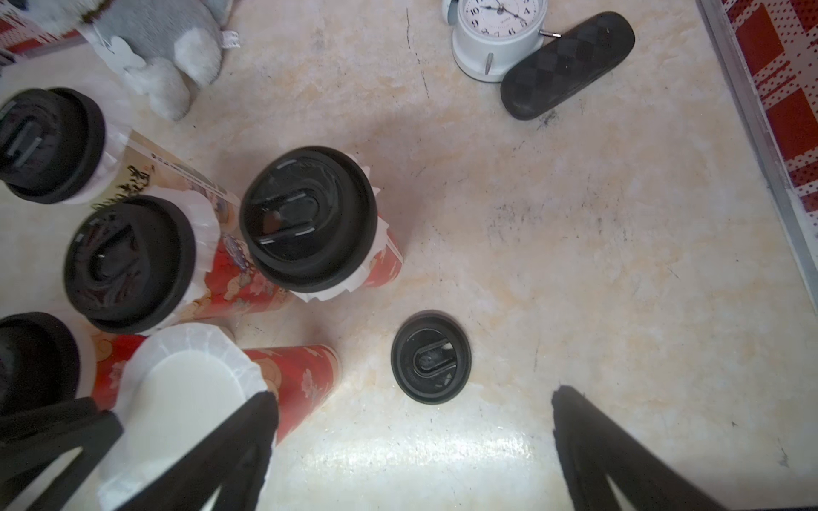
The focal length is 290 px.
From the wrist camera's view, if the gripper slides left, is it moving away from or toward the white alarm clock? Answer: away from
If the photo were read like a map with north at the top, which of the black plastic lid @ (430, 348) or the white alarm clock would be further north? Answer: the white alarm clock
